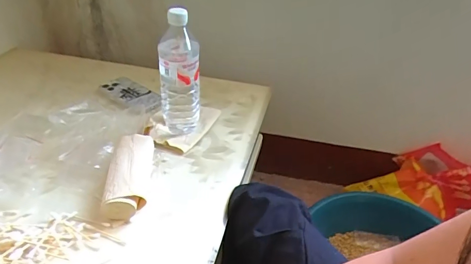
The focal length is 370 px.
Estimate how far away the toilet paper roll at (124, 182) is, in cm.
56.5
